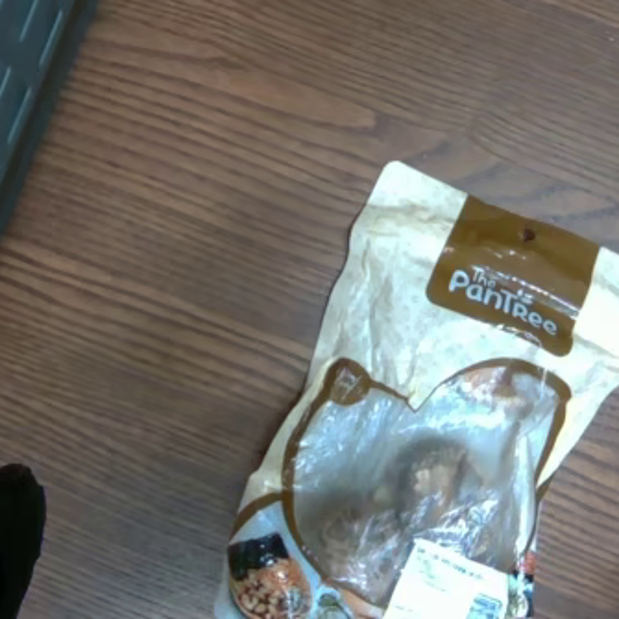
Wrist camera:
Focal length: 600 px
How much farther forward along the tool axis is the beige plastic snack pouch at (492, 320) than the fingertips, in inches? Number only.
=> 6.5
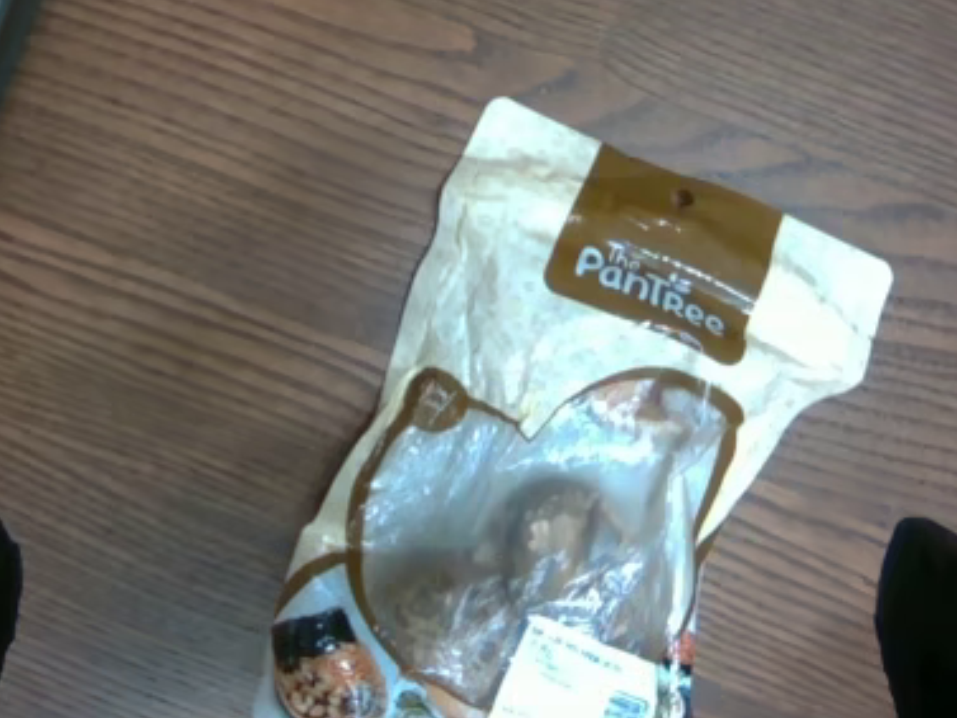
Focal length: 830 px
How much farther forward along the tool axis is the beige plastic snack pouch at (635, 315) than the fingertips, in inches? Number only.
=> 6.5
